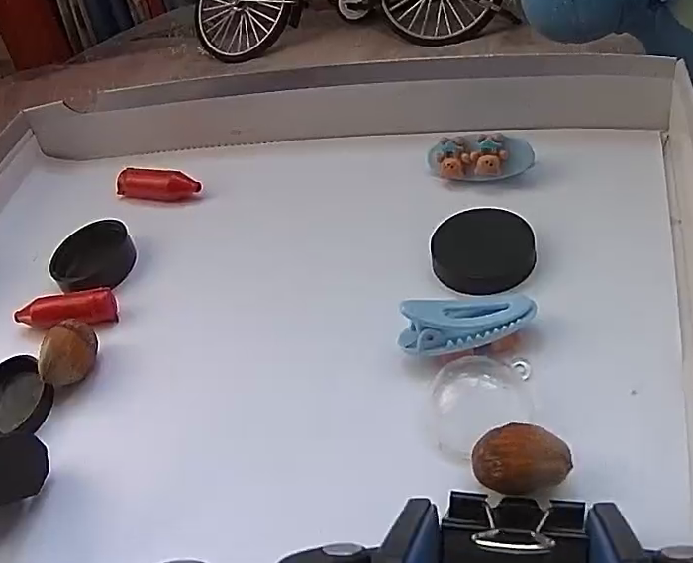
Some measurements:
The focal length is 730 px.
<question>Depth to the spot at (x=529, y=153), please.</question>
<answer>The depth is 9.9 inches.</answer>
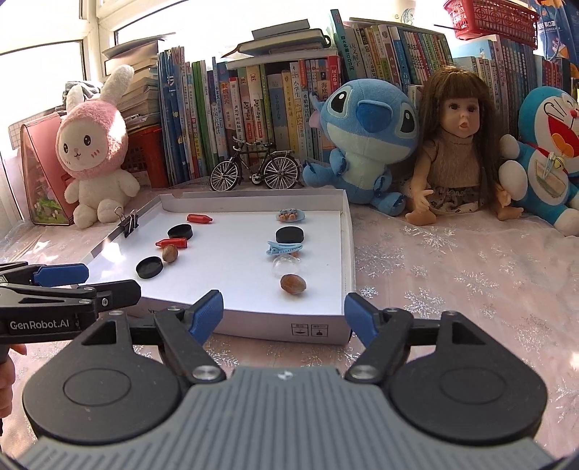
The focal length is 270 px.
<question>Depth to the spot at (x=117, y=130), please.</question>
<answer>The depth is 15.3 inches.</answer>
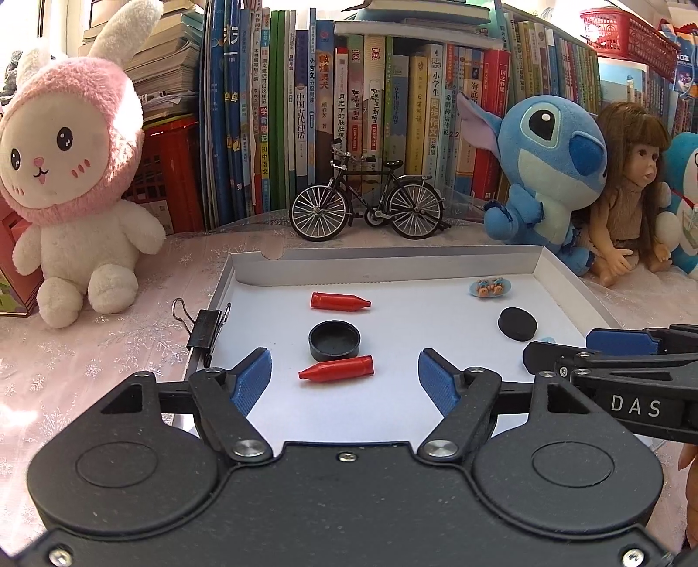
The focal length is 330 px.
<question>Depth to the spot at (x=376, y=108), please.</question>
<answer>The depth is 13.7 inches.</answer>
